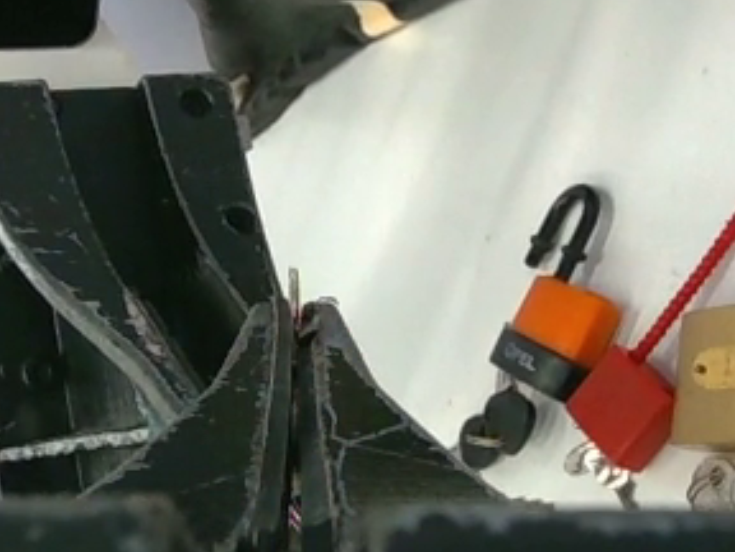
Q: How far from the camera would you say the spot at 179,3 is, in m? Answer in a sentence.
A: From the viewpoint of this photo, the spot at 179,3 is 0.77 meters away.
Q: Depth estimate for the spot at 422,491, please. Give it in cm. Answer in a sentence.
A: The camera is separated from the spot at 422,491 by 8 centimeters.
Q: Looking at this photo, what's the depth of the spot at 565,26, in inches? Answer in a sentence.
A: From the viewpoint of this photo, the spot at 565,26 is 19 inches away.
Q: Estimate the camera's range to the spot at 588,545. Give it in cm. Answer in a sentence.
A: Seen from the camera, the spot at 588,545 lies at a depth of 3 centimeters.
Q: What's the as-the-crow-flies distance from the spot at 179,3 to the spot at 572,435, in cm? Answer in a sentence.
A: The estimated distance from the spot at 572,435 to the spot at 179,3 is 52 centimeters.
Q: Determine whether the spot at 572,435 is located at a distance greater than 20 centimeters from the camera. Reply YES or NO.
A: YES
